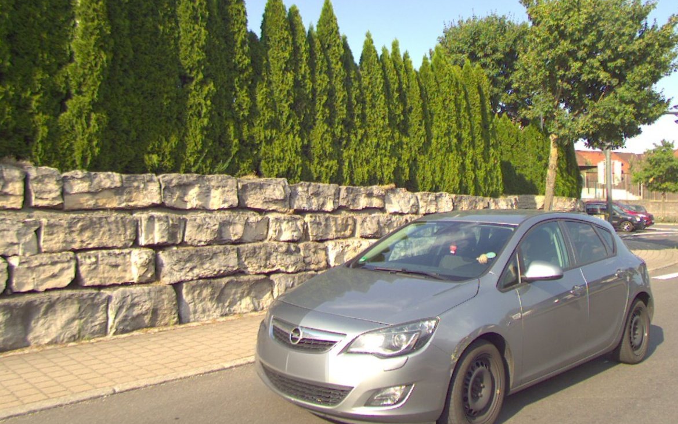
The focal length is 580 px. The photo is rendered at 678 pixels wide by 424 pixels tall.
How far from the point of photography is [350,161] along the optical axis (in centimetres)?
1049

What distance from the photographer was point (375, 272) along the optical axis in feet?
14.6

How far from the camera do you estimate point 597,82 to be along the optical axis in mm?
16994

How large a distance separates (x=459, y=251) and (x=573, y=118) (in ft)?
39.8

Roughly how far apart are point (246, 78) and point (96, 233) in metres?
3.57

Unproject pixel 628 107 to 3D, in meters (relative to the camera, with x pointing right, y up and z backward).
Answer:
(7.36, 2.57, -14.81)

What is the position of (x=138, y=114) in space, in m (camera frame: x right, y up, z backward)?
(-2.67, 1.24, -7.59)

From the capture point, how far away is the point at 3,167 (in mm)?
6073

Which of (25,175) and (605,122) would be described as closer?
(25,175)

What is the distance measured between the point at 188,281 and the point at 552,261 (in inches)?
172

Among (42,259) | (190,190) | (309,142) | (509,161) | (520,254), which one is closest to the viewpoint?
(520,254)

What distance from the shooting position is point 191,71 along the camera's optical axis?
823 centimetres

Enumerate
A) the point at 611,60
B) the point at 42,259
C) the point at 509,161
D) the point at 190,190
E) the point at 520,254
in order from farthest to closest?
the point at 509,161, the point at 611,60, the point at 190,190, the point at 42,259, the point at 520,254

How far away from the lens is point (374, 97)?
441 inches

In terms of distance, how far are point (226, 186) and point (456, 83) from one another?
24.2 feet

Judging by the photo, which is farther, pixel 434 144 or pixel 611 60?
pixel 611 60

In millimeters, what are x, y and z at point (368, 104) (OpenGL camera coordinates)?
(566, 1983, -11041)

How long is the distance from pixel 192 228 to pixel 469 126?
8.29m

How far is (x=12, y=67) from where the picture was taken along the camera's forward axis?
6.50 meters

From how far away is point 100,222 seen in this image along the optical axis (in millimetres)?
6672

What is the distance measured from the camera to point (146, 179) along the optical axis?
7.26 meters

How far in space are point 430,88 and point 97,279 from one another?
859 centimetres

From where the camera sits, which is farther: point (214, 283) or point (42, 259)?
point (214, 283)
